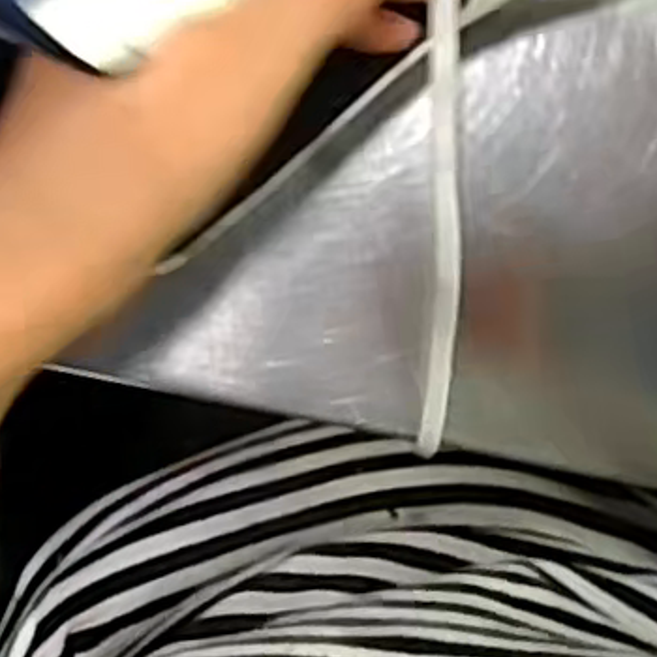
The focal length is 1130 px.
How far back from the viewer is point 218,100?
0.222m

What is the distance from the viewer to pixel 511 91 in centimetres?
38.2

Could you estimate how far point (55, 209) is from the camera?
22.8cm

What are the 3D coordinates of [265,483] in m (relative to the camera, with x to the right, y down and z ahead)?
(-0.023, 0.055, 0.412)

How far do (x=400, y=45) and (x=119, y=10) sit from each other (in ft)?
0.287

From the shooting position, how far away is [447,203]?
11.78 inches

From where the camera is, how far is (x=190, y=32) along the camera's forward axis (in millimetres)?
220

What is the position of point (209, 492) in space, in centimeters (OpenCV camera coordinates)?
(-4.4, 5.9, 41.9)

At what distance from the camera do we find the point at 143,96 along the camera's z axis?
21.9 cm

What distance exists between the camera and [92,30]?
21.3cm

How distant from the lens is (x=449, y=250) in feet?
1.003

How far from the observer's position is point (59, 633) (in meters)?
0.412

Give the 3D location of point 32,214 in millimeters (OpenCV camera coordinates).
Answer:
(-61, -24, 230)
